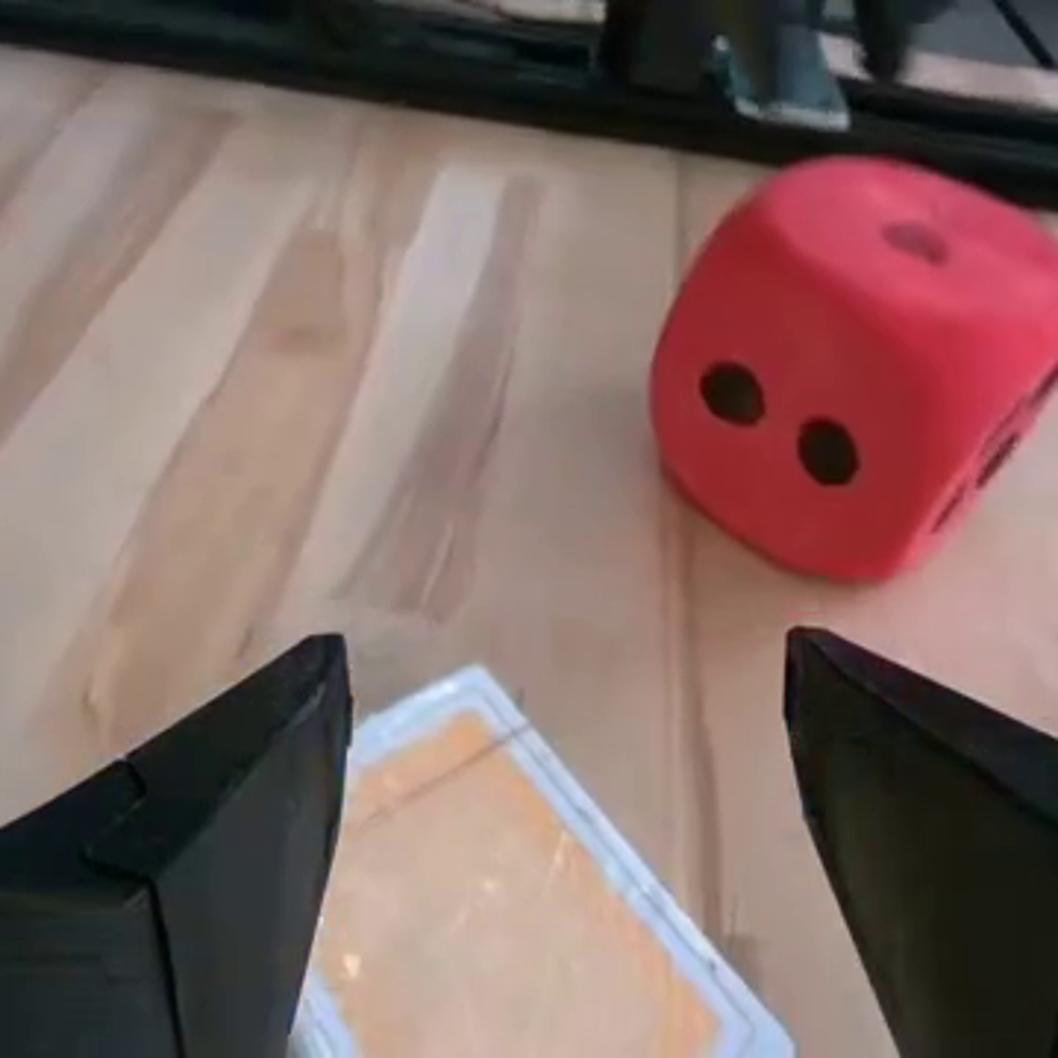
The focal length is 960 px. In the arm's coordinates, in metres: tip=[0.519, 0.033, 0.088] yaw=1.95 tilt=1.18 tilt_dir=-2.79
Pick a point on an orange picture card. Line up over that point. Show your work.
Orange picture card: pixel (474, 912)
Spot straight below the gripper: (528, 956)
Offset right in the image ≈ -0.009 m
Offset up in the image ≈ 0.007 m
Image right, in the arm's axes = (cos(yaw), sin(yaw)) = (cos(1.95), sin(1.95)) = (-0.370, 0.929)
Image up, in the arm's axes = (-sin(yaw), cos(yaw)) = (-0.929, -0.370)
Move = offset right × image right + offset up × image up = -0.009 × (-0.370, 0.929) + 0.007 × (-0.929, -0.370) = (-0.003, -0.011) m
Target = tip + move = (0.519, 0.033) + (-0.003, -0.011) = (0.516, 0.022) m
Distance to move = √((-0.003)² + (-0.011)²) = 0.011 m
Already lined up (within 0.02 m)? 0.011 < 0.02, so yes
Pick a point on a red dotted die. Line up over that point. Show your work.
Red dotted die: pixel (868, 354)
Spot straight below the gripper: (528, 956)
Offset right in the image ≈ 0.071 m
Offset up in the image ≈ 0.108 m
Image right, in the arm's axes = (cos(yaw), sin(yaw)) = (cos(1.95), sin(1.95)) = (-0.370, 0.929)
Image up, in the arm's axes = (-sin(yaw), cos(yaw)) = (-0.929, -0.370)
Move = offset right × image right + offset up × image up = 0.071 × (-0.370, 0.929) + 0.108 × (-0.929, -0.370) = (-0.127, 0.026) m
Target = tip + move = (0.519, 0.033) + (-0.127, 0.026) = (0.392, 0.059) m
Distance to move = √((-0.127)² + 0.026²) = 0.130 m
Already lined up (within 0.02 m)? 0.130 ≥ 0.02, so no
